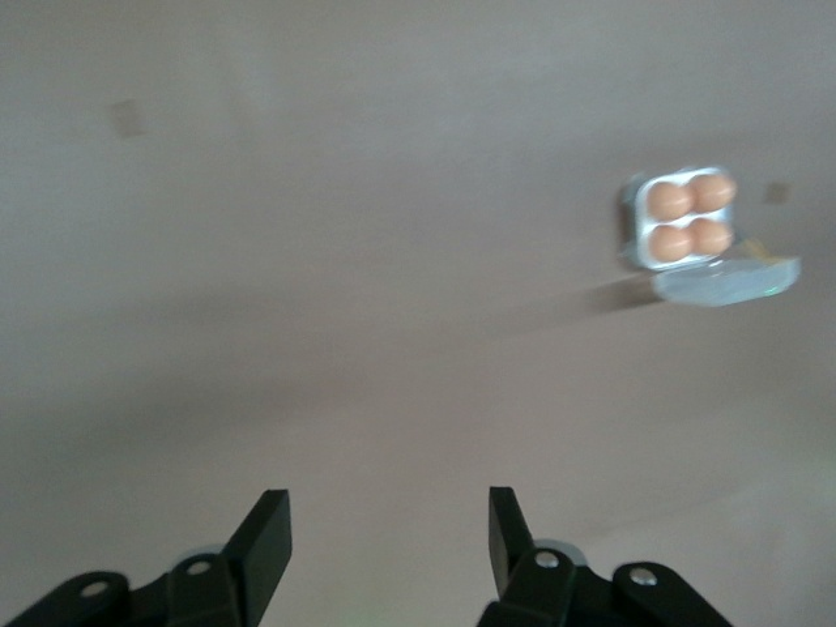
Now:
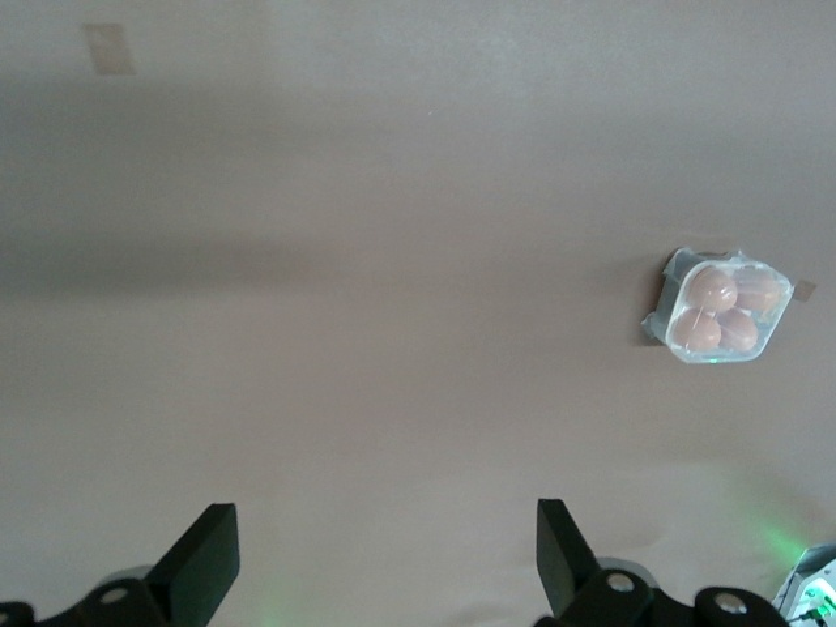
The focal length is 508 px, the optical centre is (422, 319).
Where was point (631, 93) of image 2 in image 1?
[535, 56]
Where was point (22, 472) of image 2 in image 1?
[107, 485]
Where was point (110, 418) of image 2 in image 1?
[168, 423]
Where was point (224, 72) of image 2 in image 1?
[208, 116]
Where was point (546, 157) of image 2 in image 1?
[479, 124]
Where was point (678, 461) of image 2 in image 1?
[717, 396]
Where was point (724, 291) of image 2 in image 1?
[678, 199]
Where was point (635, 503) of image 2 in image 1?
[687, 450]
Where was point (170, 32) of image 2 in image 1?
[166, 96]
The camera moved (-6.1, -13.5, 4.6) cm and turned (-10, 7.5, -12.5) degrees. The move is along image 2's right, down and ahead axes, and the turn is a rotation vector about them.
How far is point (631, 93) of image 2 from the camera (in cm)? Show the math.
Match in image 1: (535, 56)
Lens distortion: small
Without the rotation = (535, 56) rotated by (10, -7.5, 12.5) degrees = (544, -31)
Shift in y = -31 − 93 = -124 px
Pixels from centre = -31 − 319 = -350 px
Depth = (focal length × move down − pixels from centre × move ahead) ÷ shift = (508 × (-13.5) − (-350) × 4.6) ÷ (-124) = (-6858 − (-1610)) ÷ (-124) = -5248 ÷ (-124) = 42.3 cm
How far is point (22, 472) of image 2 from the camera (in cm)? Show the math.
Match in image 1: (107, 485)
Lens distortion: small
Without the rotation = (107, 485) rotated by (10, -7.5, 12.5) degrees = (-3, 320)
Shift in y = 320 − 472 = -152 px
Pixels from centre = 320 − 319 = 1 px
Depth = (focal length × move down − pixels from centre × move ahead) ÷ shift = (508 × (-13.5) − 1 × 4.6) ÷ (-152) = (-6858 − 4.6) ÷ (-152) = -6862.6 ÷ (-152) = 45.1 cm
